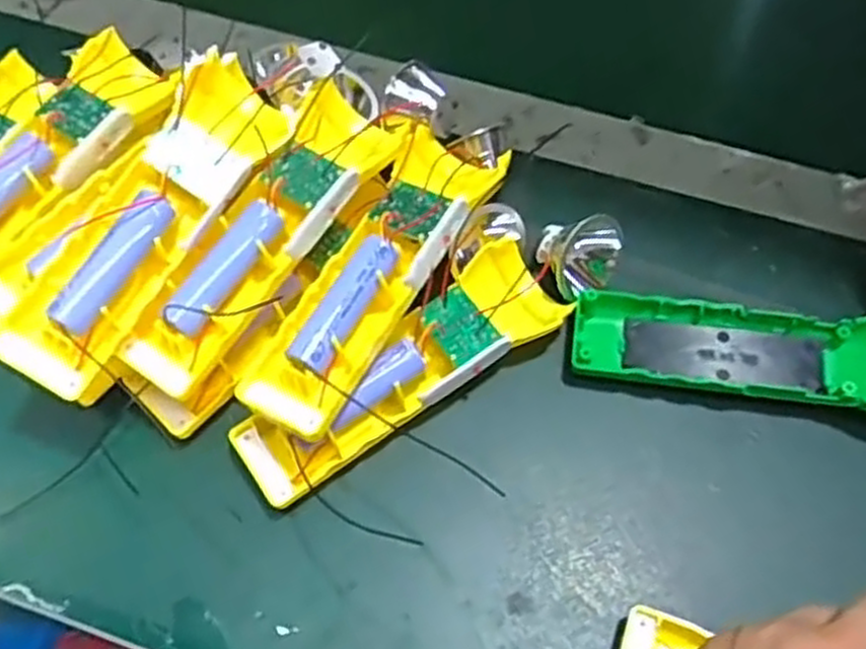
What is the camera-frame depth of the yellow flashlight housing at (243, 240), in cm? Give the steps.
Edge pixels: (360, 114), (154, 385)
Physical size across the line of sight ≈ 15.5 cm
Size in pixels = √((360 − 154)² + (385 − 114)²) = 340 px
Focal length ≈ 810 px
Depth = focal length × physical size ÷ size in pixels = 810 × 15.5 ÷ 340 = 36.9 cm
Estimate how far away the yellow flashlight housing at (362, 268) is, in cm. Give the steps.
Edge pixels: (458, 151), (275, 423)
Physical size across the line of sight ≈ 15.0 cm
Size in pixels = √((458 − 275)² + (423 − 151)²) = 328 px
Depth = focal length × physical size ÷ size in pixels = 810 × 15.0 ÷ 328 = 37.0 cm
